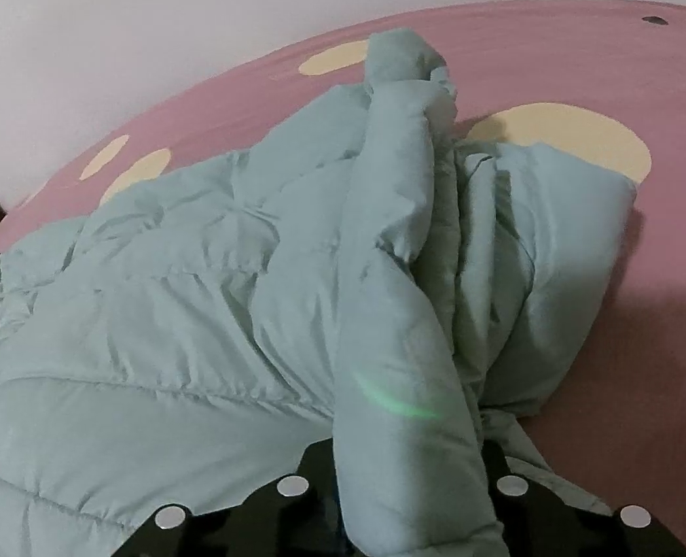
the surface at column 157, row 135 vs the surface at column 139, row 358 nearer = the surface at column 139, row 358
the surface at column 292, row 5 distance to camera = 52.3 centimeters
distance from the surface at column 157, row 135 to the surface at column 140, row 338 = 38.3 centimeters
